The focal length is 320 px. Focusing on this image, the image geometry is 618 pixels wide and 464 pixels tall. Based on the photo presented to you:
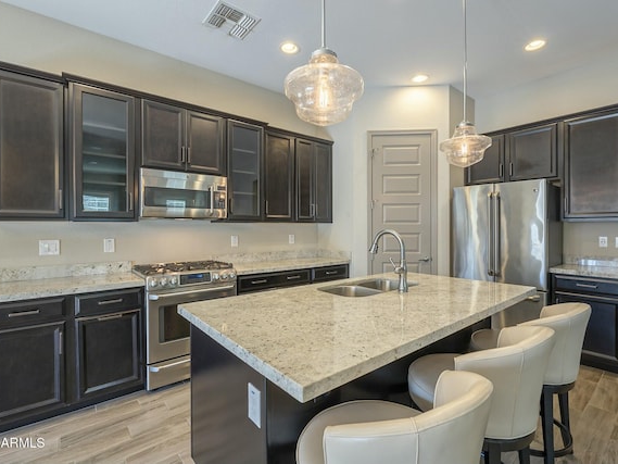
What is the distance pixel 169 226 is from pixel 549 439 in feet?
11.0

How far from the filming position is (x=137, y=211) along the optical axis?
2.80 metres

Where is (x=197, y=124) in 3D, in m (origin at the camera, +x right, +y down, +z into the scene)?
(-1.08, -1.04, 3.11)

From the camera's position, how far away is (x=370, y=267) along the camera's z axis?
402cm

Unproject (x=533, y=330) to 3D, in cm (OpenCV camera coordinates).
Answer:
(90, 39, 127)

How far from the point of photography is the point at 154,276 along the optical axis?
8.52ft

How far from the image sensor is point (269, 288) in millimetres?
3370

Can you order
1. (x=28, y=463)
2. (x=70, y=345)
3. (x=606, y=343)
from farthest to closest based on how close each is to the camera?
(x=606, y=343), (x=70, y=345), (x=28, y=463)

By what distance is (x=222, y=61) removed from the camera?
3.41 metres

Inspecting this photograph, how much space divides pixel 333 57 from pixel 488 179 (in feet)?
9.91

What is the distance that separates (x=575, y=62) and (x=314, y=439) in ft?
14.7

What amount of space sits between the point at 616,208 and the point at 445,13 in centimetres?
240

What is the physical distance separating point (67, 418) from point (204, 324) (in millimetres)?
1769

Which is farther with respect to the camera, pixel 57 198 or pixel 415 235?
pixel 415 235

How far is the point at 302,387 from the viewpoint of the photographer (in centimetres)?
82

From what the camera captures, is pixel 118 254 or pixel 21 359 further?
pixel 118 254

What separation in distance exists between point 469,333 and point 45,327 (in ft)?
9.32

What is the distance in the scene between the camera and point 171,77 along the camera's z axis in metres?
3.36

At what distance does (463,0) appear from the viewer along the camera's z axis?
2429 millimetres

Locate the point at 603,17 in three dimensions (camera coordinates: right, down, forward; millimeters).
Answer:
(2473, -1797, 2661)

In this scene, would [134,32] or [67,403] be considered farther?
[134,32]

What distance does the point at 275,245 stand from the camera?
4.21 metres

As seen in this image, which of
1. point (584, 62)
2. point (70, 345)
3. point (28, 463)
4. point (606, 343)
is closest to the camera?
point (28, 463)
